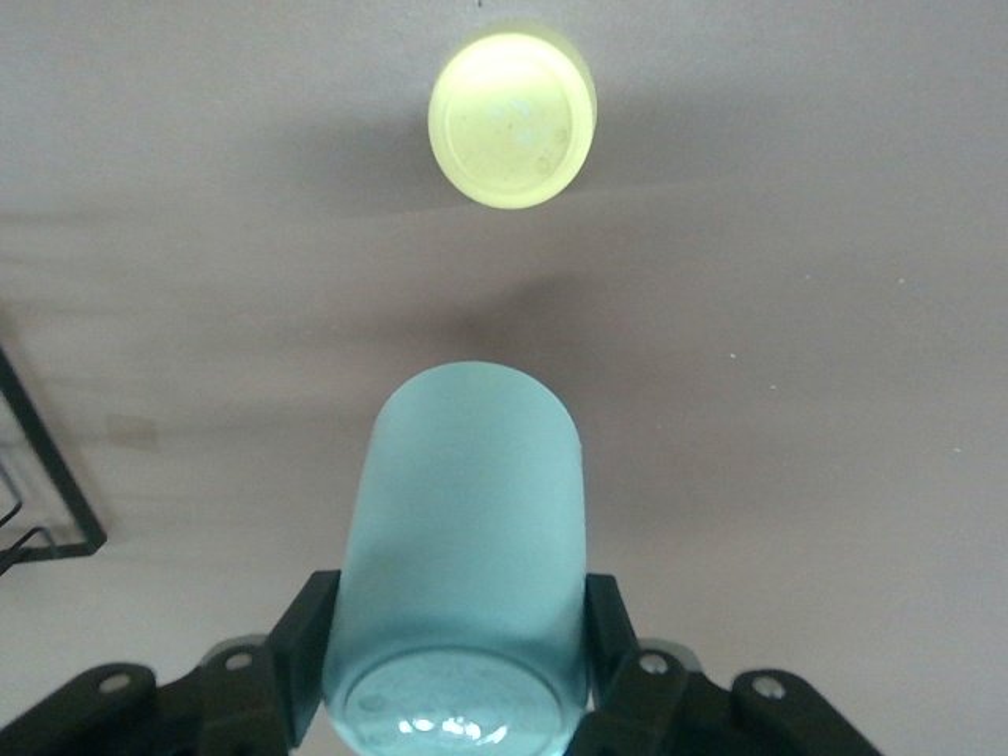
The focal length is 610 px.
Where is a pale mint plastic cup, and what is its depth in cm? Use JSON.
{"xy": [457, 654], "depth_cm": 11.8}
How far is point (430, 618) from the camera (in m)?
0.120
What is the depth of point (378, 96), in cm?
27.9
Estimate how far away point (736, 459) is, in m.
0.365
